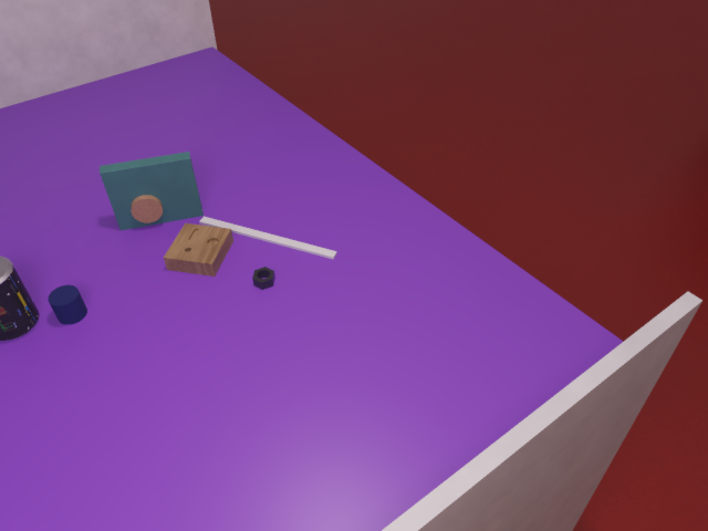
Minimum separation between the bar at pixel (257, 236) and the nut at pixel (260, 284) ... 0.072 metres
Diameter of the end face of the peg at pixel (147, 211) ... 0.052 metres
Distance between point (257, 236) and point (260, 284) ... 0.127 metres
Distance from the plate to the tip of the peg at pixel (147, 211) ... 0.011 metres
